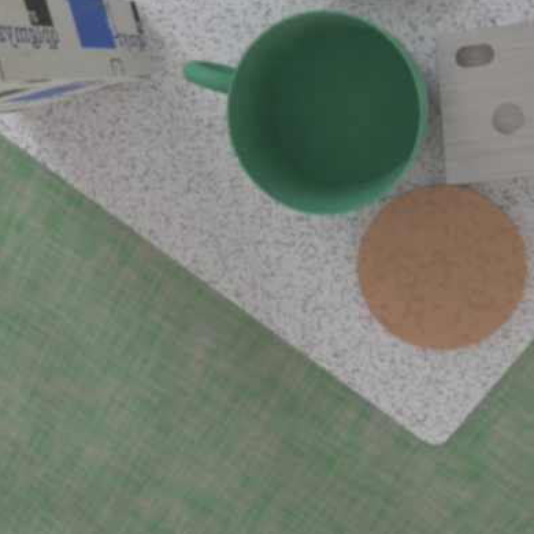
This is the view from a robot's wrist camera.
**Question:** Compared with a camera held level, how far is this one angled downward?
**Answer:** 70 deg

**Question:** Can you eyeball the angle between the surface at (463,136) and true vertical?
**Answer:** 90 deg

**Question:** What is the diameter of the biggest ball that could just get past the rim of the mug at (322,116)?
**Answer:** 93 mm

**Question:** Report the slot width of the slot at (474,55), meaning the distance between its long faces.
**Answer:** 10 mm

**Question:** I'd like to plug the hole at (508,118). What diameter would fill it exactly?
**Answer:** 16 mm

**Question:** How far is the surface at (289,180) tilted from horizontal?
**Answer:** 87 deg

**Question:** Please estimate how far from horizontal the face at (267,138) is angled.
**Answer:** 86 deg

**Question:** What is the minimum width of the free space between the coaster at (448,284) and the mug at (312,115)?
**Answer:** 13 mm

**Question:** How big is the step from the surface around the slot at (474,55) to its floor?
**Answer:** 16 mm

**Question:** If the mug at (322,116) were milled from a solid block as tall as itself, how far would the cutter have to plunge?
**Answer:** 77 mm

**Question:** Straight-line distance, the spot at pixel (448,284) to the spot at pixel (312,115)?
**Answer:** 124 mm

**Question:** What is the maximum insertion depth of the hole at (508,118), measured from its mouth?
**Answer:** 8 mm

